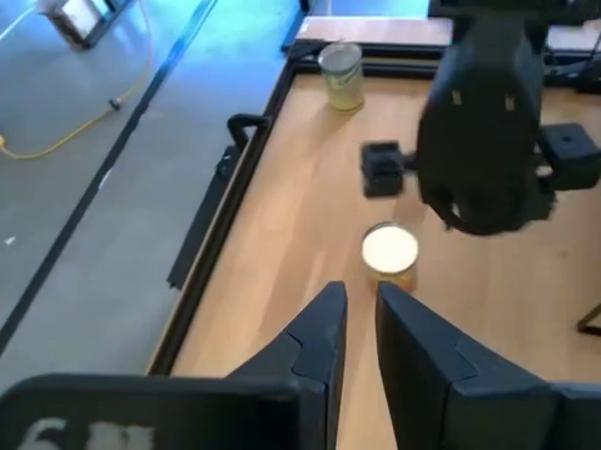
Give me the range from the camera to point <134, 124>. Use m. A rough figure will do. 2.13 m
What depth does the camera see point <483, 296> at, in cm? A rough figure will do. 51 cm
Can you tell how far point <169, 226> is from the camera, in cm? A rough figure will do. 172 cm
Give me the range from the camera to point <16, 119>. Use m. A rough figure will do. 2.35 m
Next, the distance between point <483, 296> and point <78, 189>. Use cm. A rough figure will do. 195 cm
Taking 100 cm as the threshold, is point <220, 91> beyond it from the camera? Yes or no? yes
